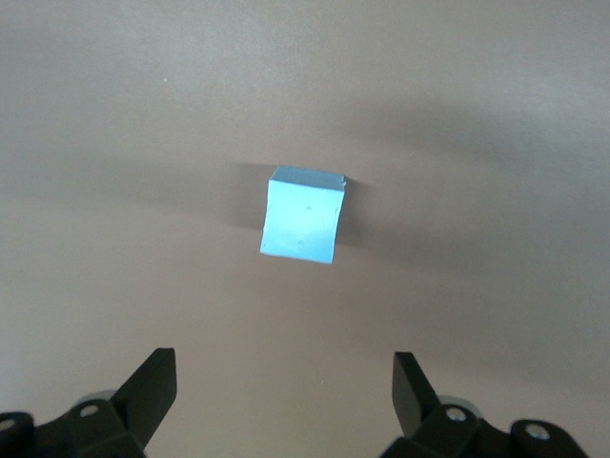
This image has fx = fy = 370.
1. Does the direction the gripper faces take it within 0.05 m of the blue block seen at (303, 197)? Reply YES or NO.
NO
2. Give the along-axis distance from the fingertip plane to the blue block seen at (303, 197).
Something like 4.9 in.
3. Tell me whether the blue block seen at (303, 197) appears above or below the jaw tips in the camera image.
The blue block seen at (303, 197) appears above the jaw tips in the camera image.
